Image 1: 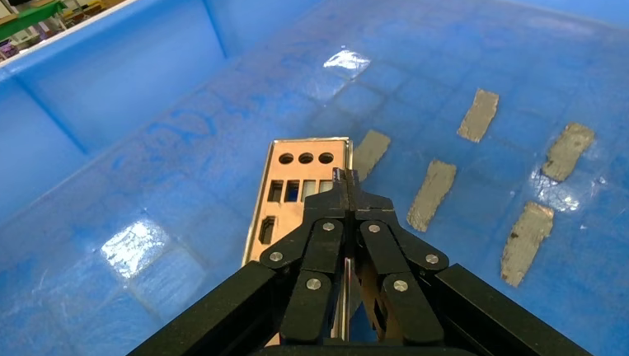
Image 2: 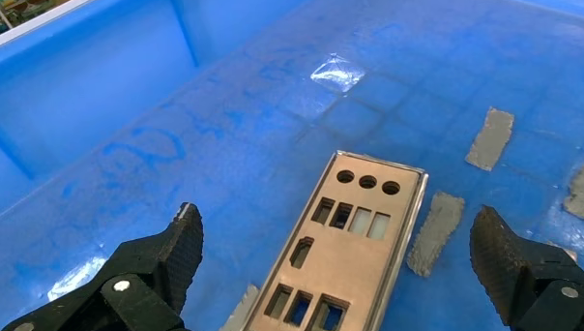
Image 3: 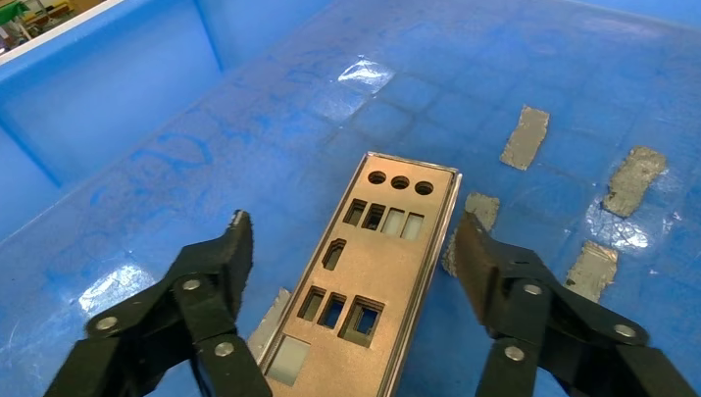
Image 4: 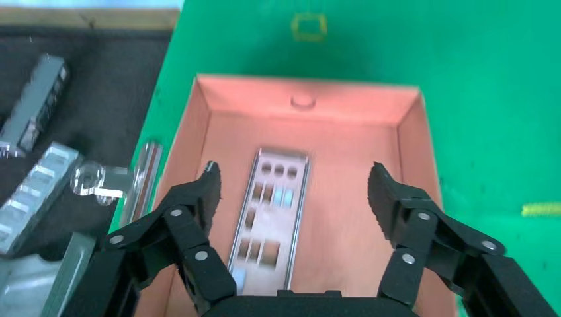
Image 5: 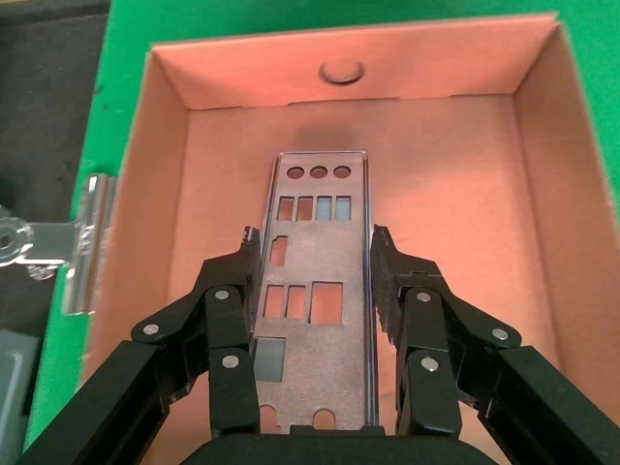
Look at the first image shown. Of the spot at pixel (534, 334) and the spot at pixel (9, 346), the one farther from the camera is the spot at pixel (9, 346).
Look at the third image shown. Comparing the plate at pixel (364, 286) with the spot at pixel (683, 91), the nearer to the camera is the plate at pixel (364, 286).
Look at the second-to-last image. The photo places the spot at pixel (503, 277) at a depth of 84 millimeters.
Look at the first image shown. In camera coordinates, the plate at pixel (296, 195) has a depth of 196 millimeters.
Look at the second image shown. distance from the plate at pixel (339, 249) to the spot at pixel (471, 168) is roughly 96 millimeters
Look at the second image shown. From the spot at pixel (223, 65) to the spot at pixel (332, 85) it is 88 millimeters.
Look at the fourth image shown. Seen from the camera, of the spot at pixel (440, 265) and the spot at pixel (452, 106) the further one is the spot at pixel (452, 106).
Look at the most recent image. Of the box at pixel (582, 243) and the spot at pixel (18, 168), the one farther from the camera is the spot at pixel (18, 168).
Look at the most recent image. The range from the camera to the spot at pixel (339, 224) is 176 millimeters.
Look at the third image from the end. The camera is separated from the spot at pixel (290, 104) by 287 millimeters.
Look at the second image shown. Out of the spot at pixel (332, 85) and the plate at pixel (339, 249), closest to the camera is the plate at pixel (339, 249).
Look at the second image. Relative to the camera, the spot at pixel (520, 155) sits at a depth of 230 millimeters.
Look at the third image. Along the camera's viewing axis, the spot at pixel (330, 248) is 193 millimeters out.
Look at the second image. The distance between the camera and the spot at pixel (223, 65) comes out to 329 millimeters.
